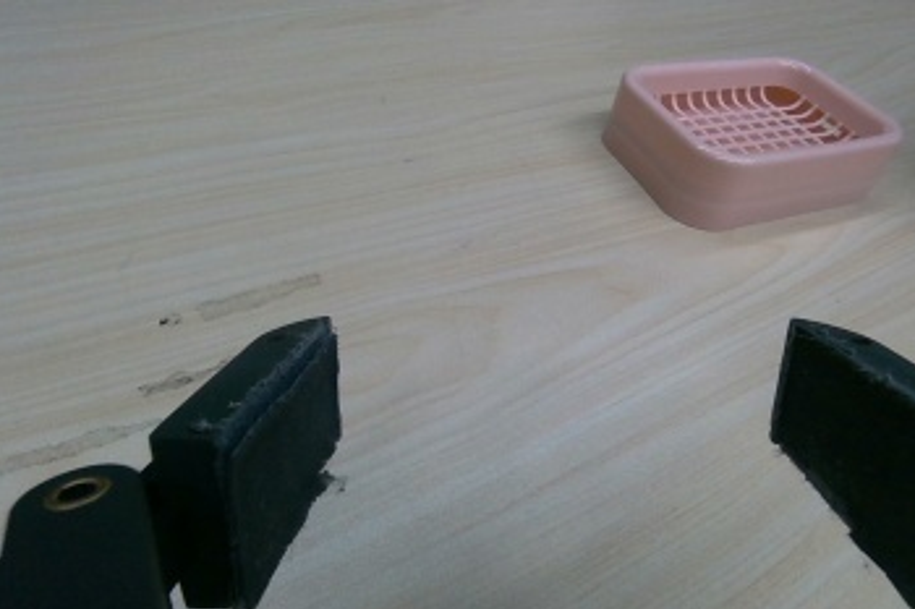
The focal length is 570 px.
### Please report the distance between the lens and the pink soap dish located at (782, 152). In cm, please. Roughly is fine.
It's 23 cm away.

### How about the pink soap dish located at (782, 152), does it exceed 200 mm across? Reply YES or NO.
NO

